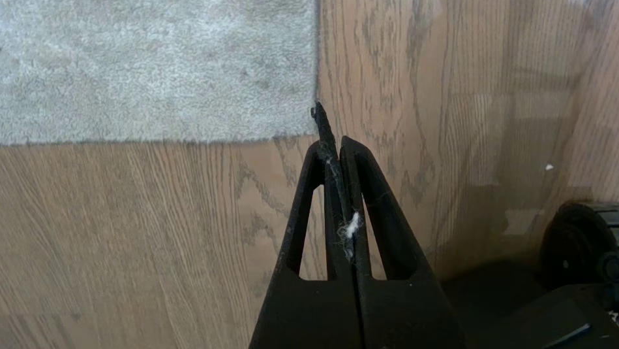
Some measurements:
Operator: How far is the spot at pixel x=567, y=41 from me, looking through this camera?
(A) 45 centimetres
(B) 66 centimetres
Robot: A
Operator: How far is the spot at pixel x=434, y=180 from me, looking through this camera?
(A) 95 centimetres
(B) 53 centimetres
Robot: B
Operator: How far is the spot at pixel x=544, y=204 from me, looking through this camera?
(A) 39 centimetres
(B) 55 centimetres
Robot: B
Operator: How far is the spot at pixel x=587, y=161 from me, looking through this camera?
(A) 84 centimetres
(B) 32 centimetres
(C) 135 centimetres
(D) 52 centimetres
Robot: D
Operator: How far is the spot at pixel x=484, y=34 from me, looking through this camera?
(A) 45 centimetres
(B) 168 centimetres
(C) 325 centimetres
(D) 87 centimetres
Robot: A
